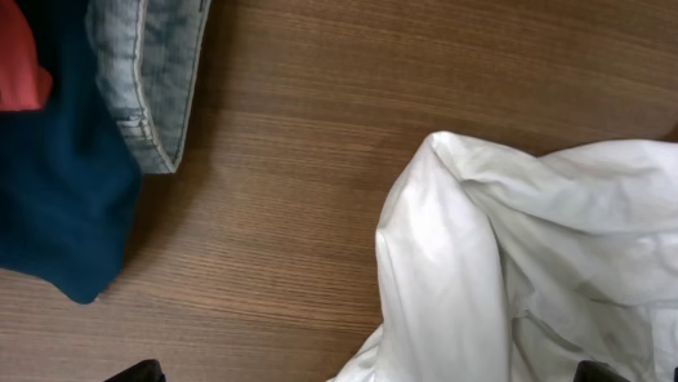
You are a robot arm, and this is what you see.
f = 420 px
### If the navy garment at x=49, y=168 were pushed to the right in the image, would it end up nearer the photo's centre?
yes

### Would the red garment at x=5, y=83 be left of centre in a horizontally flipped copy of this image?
no

